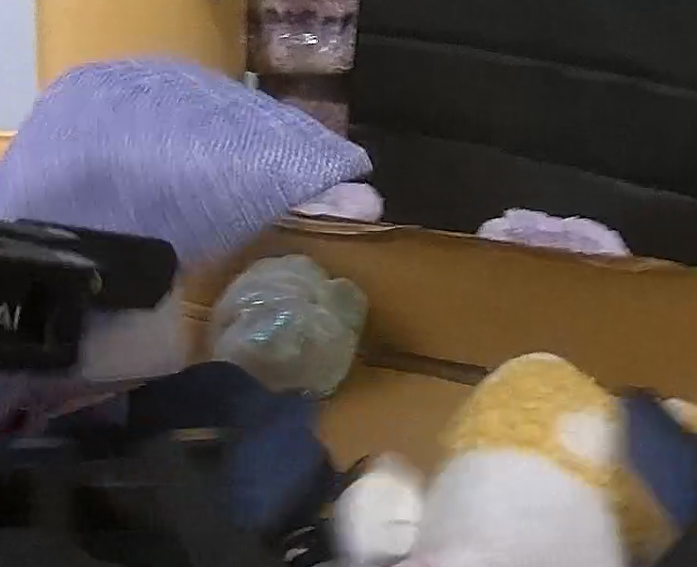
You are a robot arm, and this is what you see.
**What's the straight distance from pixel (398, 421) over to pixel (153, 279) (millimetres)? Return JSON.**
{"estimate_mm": 163}

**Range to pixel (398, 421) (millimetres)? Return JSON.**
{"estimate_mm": 290}

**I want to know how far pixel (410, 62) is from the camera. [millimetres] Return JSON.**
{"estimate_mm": 449}

